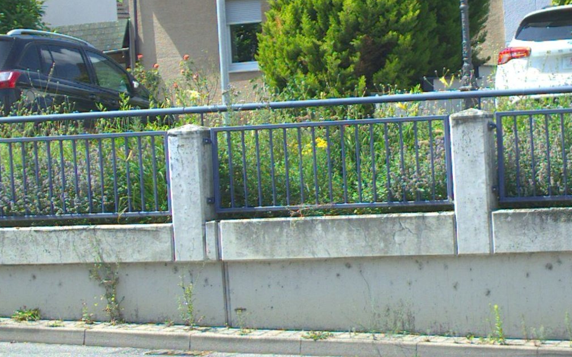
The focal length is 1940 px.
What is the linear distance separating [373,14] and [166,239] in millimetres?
15538

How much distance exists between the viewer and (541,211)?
15.9 m

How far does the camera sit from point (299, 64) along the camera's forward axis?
1304 inches

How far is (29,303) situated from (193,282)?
1.64 m

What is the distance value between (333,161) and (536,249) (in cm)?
203

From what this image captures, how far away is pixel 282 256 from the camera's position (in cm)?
1672

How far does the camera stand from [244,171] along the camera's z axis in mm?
17183

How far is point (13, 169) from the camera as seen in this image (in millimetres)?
18284

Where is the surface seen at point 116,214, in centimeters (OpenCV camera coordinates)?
(-153, 33, 1752)

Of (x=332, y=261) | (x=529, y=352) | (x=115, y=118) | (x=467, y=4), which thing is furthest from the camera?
(x=467, y=4)

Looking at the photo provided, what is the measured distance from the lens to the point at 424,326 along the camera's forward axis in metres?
16.3

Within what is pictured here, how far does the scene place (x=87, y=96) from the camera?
1945cm

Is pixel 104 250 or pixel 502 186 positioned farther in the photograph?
pixel 104 250

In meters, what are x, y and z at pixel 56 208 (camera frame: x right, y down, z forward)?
(-2.09, 0.27, 17.62)

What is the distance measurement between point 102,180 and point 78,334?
4.83ft

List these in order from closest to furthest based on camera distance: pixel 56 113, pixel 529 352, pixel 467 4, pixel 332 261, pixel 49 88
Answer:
pixel 529 352 → pixel 332 261 → pixel 56 113 → pixel 49 88 → pixel 467 4

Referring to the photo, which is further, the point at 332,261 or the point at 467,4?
the point at 467,4

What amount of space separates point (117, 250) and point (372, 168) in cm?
238

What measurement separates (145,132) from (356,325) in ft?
8.42

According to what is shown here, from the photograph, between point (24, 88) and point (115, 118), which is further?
point (24, 88)

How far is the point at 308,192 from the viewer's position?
16885mm

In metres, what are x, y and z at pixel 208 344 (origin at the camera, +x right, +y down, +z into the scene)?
(-0.67, 1.41, 16.52)

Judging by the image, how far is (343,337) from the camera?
53.2 feet
